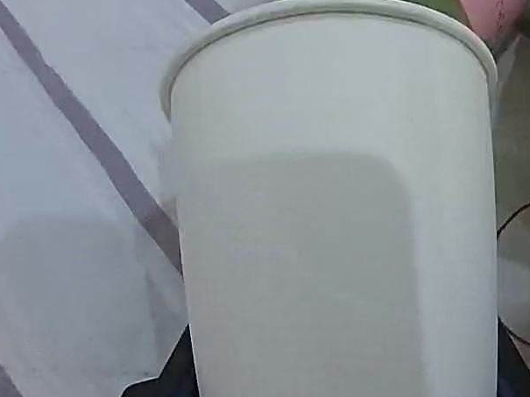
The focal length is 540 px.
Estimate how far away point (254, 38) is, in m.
0.084
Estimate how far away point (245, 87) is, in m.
0.084
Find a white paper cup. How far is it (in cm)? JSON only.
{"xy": [331, 123], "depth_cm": 8.1}
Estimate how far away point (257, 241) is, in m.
0.082
